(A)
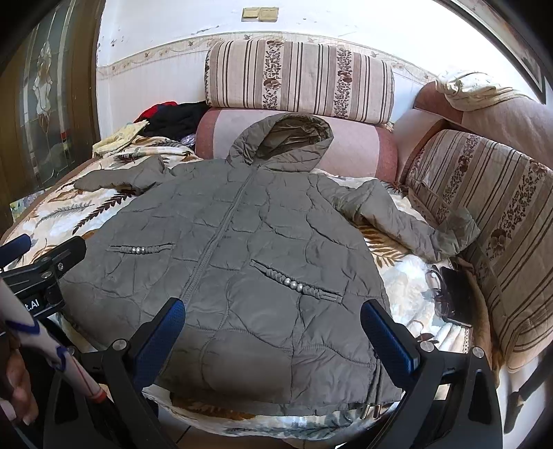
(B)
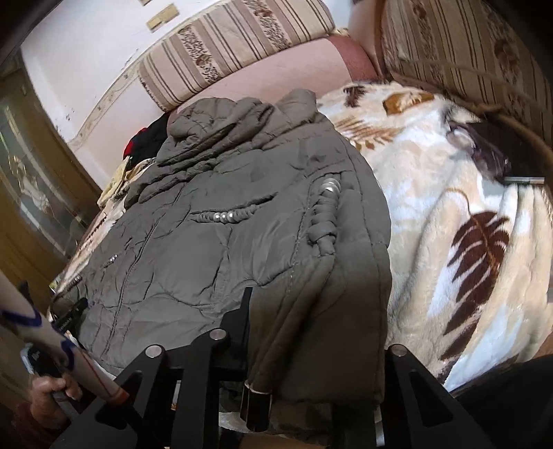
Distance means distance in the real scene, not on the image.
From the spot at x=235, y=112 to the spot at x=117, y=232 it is 34cm.
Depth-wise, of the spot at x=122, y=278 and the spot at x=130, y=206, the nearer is the spot at x=122, y=278.
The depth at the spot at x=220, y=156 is 34cm.
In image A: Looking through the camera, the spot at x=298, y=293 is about 28cm away.
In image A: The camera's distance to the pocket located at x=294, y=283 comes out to 29cm.
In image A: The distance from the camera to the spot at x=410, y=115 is 72cm.
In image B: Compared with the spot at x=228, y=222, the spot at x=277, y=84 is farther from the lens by 35cm.
